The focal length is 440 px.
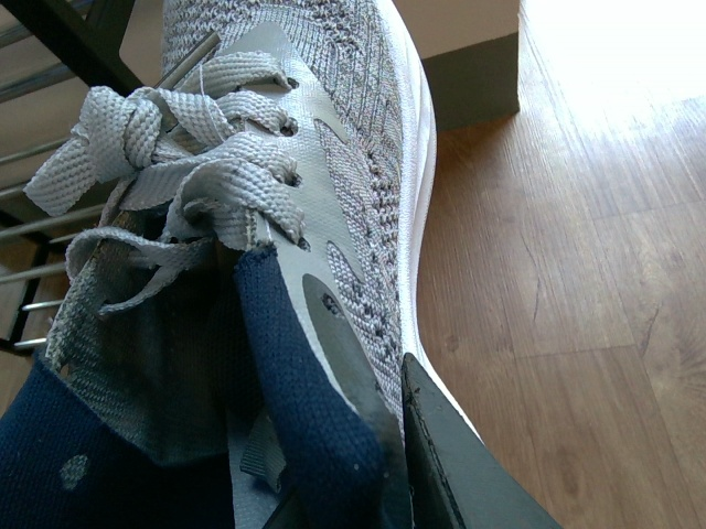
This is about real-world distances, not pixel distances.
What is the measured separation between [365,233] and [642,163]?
551 millimetres

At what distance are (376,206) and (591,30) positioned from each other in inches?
26.96

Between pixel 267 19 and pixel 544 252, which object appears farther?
pixel 544 252

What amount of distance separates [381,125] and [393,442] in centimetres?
8.4

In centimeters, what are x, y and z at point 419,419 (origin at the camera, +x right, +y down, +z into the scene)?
(1.1, 2.6, 7.5)

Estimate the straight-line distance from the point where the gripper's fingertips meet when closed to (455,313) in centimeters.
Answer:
42.7

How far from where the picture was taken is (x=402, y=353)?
0.288ft

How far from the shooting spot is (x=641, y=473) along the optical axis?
404 mm

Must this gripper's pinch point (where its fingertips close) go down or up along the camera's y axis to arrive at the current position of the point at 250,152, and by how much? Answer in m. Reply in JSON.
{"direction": "up", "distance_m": 0.043}

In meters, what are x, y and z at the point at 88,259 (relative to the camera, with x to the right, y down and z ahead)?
(-0.052, -0.002, 0.085)

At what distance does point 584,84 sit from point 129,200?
643 millimetres

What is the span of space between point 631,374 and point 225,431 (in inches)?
18.00

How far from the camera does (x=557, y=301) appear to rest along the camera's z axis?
48.0cm

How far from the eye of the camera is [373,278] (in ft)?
0.282

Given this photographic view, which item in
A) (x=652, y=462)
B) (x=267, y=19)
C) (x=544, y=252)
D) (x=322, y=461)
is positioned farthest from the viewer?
(x=544, y=252)

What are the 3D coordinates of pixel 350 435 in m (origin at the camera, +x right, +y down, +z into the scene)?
(0.000, 0.024, 0.063)

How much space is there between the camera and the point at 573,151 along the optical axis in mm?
541

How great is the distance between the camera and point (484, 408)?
466 millimetres

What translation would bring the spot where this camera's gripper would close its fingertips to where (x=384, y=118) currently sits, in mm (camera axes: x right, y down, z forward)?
(1, -64, 21)

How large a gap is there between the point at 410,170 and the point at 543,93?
1.832 ft

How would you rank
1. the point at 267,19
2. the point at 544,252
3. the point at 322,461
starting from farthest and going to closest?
the point at 544,252, the point at 267,19, the point at 322,461

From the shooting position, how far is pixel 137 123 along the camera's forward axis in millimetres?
84

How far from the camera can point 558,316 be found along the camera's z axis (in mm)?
474

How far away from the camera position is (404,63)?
0.448 feet

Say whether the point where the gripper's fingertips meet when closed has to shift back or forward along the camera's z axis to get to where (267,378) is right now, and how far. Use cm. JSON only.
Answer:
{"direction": "back", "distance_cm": 3.5}

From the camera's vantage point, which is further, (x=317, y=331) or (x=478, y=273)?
(x=478, y=273)

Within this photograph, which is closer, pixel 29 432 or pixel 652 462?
pixel 29 432
